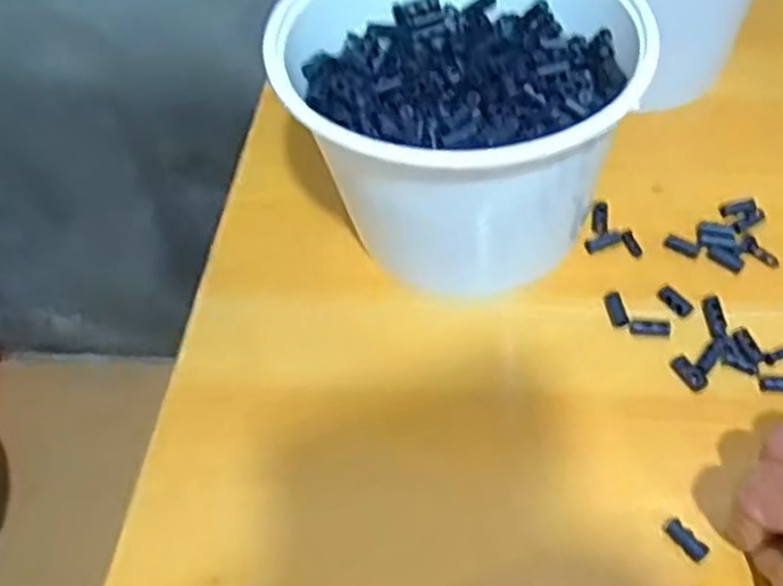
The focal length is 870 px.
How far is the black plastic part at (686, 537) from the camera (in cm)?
34.7
